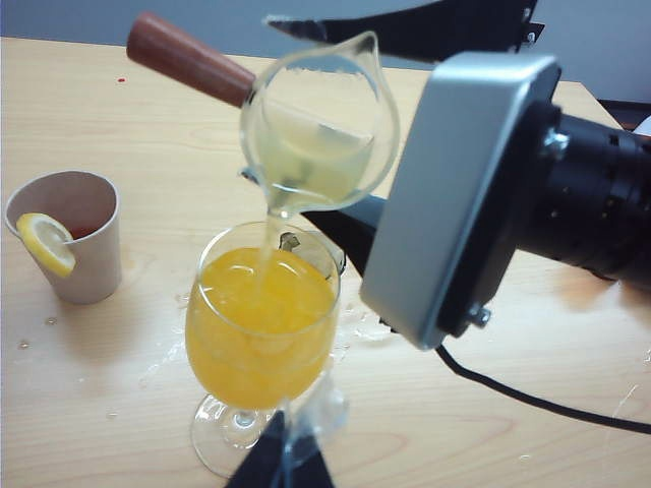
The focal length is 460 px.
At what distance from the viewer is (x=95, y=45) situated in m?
0.633

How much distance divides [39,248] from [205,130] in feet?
1.027

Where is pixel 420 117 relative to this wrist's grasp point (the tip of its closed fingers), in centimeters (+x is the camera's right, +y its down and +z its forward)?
(2.9, -6.6, 0.8)

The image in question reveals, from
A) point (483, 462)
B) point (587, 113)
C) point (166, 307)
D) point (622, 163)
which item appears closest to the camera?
point (622, 163)

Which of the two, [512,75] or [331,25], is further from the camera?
[331,25]

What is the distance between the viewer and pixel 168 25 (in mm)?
168

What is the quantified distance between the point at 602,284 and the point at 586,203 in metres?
0.442

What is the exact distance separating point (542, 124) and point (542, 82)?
0.035ft

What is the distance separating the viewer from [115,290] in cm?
40.5

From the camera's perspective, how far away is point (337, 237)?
0.657 ft

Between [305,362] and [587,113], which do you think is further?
[587,113]

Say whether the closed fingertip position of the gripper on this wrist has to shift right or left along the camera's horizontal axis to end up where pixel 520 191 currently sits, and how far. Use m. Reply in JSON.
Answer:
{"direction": "right", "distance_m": 0.050}

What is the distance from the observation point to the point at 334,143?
0.180 m

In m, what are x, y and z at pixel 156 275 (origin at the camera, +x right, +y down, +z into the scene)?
(-0.163, 0.027, 0.424)

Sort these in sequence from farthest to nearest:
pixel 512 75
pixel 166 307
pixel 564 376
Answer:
pixel 564 376
pixel 166 307
pixel 512 75

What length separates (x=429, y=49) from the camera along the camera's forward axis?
0.541 feet

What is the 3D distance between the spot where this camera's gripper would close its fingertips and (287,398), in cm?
14.1

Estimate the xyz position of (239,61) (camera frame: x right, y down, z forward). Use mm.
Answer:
(-139, -271, 683)

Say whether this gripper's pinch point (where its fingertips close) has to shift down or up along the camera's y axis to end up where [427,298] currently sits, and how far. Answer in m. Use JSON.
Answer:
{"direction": "up", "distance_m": 0.025}

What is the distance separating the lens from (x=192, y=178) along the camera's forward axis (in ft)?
1.682

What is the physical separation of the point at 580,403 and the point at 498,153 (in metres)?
0.422

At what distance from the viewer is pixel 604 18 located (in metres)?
2.140

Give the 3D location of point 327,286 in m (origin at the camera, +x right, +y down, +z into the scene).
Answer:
(-0.004, 0.021, 0.231)

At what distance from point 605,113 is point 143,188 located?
783 millimetres

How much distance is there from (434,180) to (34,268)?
0.414 metres

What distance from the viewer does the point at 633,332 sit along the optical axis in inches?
19.79

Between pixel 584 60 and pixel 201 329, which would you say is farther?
pixel 584 60
